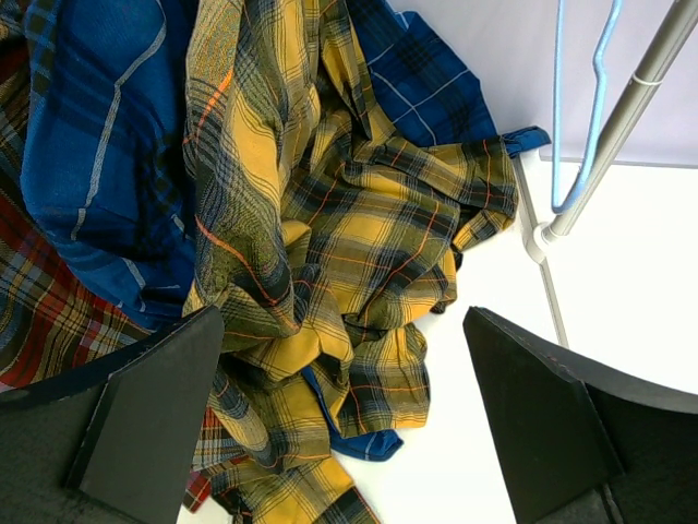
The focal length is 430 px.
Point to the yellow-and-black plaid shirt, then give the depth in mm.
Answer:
[360,240], 454 mm

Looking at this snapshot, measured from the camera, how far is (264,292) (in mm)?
218

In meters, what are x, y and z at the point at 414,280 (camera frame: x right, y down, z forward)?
(0.068, 0.015, 0.451)

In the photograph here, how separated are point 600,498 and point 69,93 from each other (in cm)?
23.5

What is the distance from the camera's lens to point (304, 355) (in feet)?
1.10

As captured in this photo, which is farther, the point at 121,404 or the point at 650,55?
the point at 650,55

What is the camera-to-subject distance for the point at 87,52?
0.19 metres

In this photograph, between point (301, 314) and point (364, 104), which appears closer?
point (301, 314)

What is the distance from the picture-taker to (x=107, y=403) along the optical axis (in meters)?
0.08

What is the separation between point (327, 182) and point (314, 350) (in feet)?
0.88

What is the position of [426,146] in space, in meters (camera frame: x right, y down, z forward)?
(0.120, -0.187, 0.669)

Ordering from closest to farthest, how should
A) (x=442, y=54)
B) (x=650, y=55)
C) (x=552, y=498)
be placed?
(x=552, y=498), (x=650, y=55), (x=442, y=54)

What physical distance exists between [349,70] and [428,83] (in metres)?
0.16

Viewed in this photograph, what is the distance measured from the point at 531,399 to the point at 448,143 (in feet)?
1.95

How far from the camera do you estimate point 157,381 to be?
0.10 meters

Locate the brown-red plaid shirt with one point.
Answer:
(44, 317)

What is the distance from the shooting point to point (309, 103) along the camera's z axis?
1.107ft

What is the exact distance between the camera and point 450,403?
457mm

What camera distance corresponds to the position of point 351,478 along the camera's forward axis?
0.41 metres
